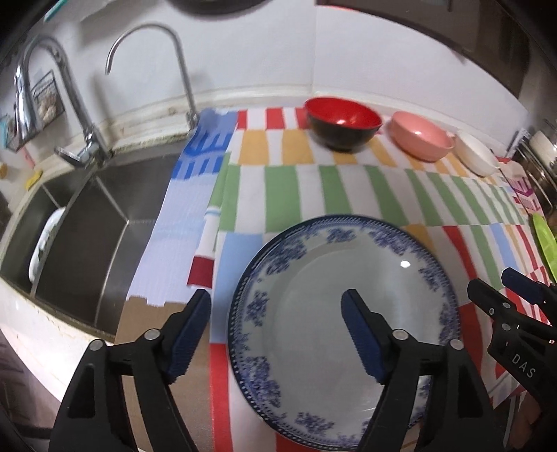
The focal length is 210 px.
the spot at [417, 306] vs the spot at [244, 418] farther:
The spot at [417, 306]
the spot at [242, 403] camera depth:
128 mm
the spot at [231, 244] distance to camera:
208 mm
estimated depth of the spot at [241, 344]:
148 mm
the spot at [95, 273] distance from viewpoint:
369 mm
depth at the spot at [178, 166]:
301 mm
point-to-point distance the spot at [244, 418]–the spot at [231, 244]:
161 mm
